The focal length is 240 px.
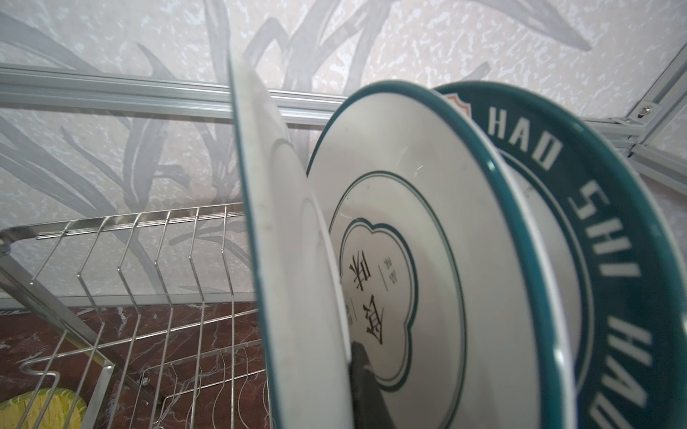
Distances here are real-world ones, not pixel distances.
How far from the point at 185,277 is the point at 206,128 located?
32.1cm

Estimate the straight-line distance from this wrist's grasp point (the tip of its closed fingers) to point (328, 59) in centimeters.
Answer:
31.0

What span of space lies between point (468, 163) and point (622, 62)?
0.48 m

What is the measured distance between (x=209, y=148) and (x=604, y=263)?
1.308 ft

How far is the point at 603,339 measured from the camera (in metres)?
0.08

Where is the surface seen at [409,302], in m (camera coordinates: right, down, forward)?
(0.034, 0.037, 0.110)

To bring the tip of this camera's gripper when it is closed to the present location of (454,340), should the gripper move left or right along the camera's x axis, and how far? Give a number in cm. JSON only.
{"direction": "right", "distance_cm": 4.3}

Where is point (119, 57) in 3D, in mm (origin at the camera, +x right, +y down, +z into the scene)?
(-246, -171, 276)

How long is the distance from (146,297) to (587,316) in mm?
658

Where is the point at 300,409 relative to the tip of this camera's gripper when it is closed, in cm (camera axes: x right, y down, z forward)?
(-0.6, -1.5, -4.6)

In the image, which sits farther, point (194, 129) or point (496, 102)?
point (194, 129)

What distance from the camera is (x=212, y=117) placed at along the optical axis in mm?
327

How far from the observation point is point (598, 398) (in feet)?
0.25

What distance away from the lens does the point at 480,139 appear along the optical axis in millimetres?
62

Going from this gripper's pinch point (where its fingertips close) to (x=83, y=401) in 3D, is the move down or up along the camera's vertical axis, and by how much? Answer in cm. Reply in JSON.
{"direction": "down", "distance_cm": 20.4}

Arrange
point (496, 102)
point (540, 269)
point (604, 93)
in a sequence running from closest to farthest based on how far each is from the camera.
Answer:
point (540, 269)
point (496, 102)
point (604, 93)

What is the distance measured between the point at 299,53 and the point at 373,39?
0.297ft

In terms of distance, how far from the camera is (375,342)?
0.13 meters

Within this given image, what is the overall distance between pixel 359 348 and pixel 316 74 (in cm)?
30.9

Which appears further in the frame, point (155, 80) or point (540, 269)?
point (155, 80)

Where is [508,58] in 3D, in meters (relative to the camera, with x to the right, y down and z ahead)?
(0.230, -0.195, 0.318)

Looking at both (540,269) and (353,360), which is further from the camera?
(353,360)

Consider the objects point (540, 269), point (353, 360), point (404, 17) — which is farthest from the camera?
point (404, 17)

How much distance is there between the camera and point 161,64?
0.28 m

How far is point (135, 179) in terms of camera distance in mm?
370

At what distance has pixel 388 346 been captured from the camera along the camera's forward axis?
4.86 inches

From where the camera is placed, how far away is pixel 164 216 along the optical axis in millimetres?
215
